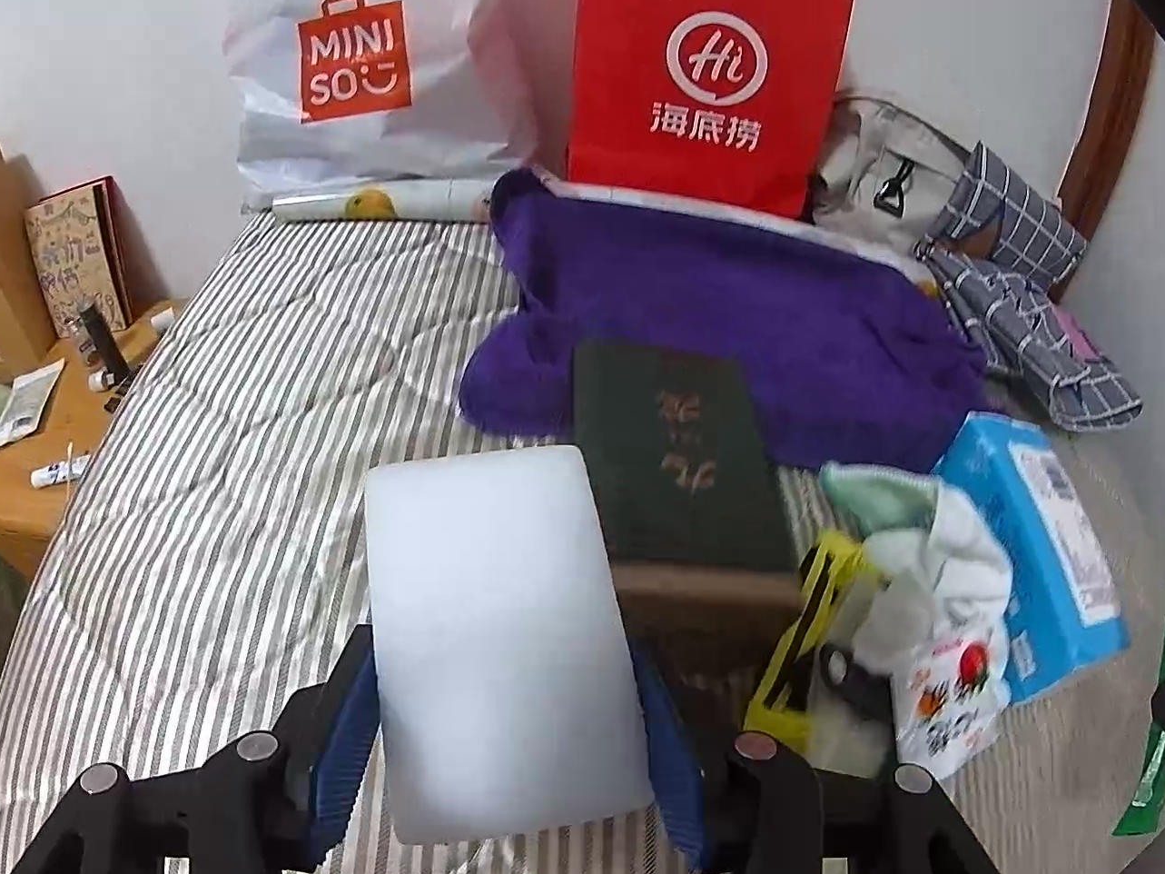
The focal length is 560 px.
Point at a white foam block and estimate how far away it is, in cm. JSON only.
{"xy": [506, 680], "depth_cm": 9.7}
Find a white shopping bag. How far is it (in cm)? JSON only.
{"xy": [370, 47], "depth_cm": 29.4}
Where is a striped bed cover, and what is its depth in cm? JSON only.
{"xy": [203, 577], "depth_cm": 22.2}
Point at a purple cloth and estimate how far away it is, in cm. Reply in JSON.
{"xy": [859, 372], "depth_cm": 32.2}
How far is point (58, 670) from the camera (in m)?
0.188
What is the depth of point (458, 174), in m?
0.388
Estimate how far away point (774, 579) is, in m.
0.163
